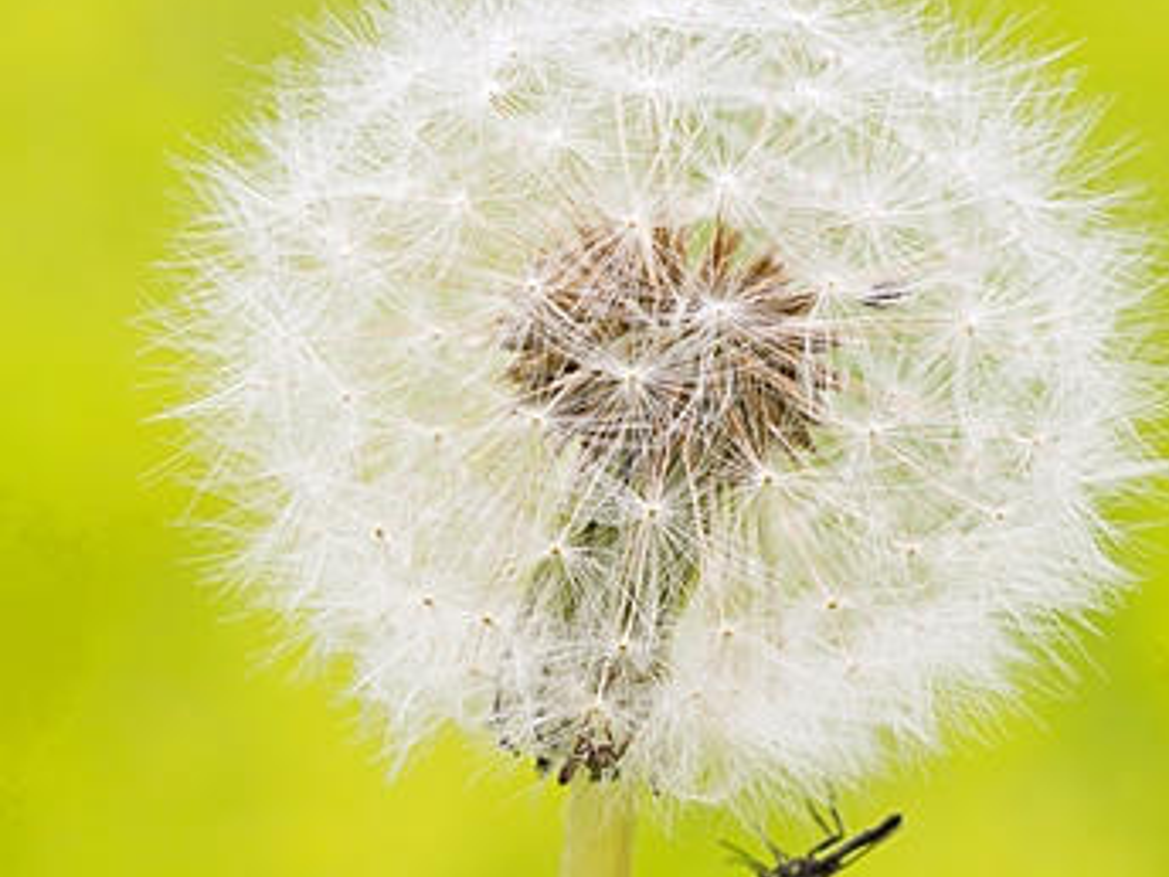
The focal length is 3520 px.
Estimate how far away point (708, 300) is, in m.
0.153
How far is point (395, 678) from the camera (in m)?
0.163
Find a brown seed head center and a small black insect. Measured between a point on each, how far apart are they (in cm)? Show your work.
Brown seed head center: at (671, 355), depth: about 15.0 cm
Small black insect: at (813, 861), depth: about 16.1 cm
Gap across the image: about 2.3 cm
Depth gap = 16.1 - 15.0 = 1.1 cm
Total distance = sqrt(gap across the image^2 + depth gap^2) = sqrt(2.3^2 + 1.1^2) = 2.5 cm
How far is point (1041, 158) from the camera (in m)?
0.179
